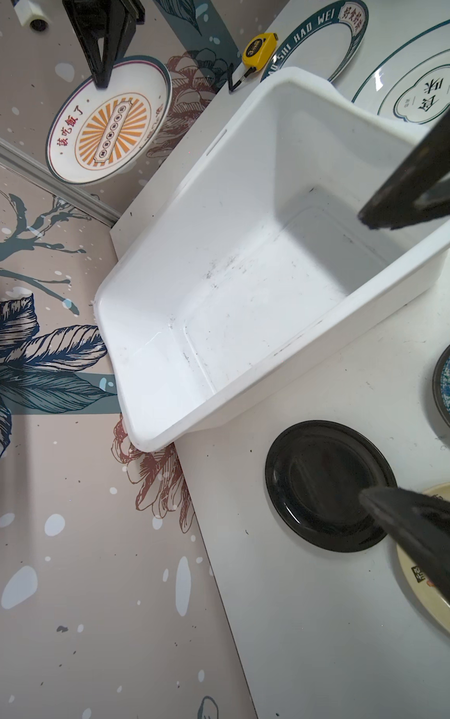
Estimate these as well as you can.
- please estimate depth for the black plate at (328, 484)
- It's about 13.3in away.
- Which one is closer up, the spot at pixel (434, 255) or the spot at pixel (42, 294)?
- The spot at pixel (434, 255) is nearer the lens.
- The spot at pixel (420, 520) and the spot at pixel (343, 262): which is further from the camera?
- My answer is the spot at pixel (343, 262).
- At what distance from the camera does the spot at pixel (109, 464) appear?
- It's roughly 16.4in from the lens.
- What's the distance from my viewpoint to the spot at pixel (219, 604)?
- The camera is 15.9in from the spot at pixel (219, 604).
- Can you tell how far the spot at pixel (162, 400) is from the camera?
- The camera is 16.4in from the spot at pixel (162, 400).
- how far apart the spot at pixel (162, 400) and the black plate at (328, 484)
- Approximately 9.8in.
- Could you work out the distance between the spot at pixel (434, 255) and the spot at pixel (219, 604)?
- Roughly 20.6in in a straight line.
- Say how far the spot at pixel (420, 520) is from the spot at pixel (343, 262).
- Around 14.6in.
